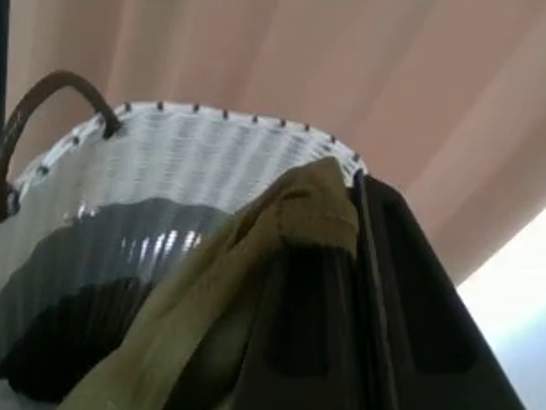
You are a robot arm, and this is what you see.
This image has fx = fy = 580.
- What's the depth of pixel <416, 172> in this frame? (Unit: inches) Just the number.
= 34.1
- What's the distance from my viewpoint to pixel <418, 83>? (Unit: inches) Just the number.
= 30.1
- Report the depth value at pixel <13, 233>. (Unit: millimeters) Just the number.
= 465
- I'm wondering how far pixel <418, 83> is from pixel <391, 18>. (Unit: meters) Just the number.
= 0.096
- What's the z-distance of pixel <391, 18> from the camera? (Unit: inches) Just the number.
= 28.1
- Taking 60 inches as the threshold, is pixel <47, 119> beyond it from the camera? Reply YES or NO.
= NO
